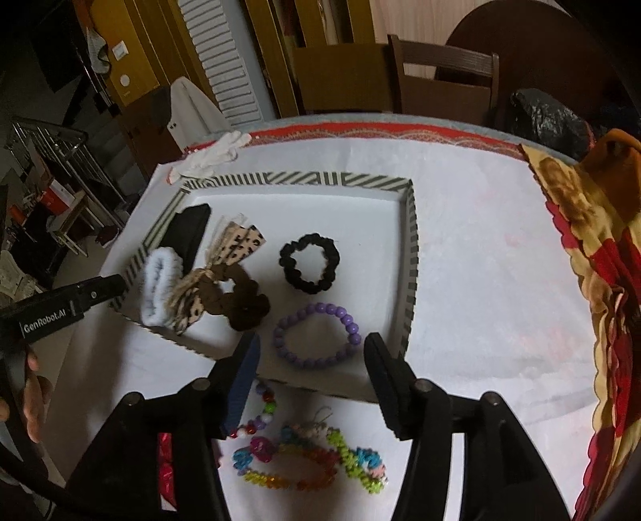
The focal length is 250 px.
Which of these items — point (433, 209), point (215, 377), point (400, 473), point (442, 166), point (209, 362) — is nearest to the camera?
point (215, 377)

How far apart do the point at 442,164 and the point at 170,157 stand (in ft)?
3.489

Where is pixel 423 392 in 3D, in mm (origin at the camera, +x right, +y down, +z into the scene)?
(38, 40, 69)

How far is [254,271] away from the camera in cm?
25.7

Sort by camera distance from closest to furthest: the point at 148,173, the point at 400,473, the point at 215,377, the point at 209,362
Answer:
the point at 215,377 → the point at 400,473 → the point at 209,362 → the point at 148,173

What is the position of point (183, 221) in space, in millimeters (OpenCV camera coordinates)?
(-165, -68, 287)

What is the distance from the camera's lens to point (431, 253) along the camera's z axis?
0.232 meters

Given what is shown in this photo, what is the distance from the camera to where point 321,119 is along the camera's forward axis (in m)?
0.441

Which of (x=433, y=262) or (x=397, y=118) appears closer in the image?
(x=433, y=262)

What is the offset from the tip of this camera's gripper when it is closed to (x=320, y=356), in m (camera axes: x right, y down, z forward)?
(0.008, 0.033, 0.069)

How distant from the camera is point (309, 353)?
201 mm

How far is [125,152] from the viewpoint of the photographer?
1.840 metres

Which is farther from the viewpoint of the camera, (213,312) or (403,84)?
(403,84)

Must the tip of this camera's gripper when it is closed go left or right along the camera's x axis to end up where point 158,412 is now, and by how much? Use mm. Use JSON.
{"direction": "left", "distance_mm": 53}

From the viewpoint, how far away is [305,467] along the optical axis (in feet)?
0.491

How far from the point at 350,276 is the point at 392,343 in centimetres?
7.6

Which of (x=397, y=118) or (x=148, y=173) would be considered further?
(x=148, y=173)

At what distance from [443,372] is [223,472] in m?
0.210

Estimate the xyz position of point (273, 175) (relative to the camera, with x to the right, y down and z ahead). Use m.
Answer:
(-0.045, -0.125, 0.292)

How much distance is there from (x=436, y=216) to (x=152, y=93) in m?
1.149

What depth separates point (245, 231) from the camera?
249mm

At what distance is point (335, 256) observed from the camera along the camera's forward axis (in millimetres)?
229

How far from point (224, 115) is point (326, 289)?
3.562 feet

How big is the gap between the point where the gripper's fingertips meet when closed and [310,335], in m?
0.082

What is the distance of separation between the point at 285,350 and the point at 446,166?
33.6cm

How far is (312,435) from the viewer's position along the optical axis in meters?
0.164

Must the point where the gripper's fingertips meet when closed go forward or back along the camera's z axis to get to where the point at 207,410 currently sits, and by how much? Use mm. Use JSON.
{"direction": "back", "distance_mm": 61}
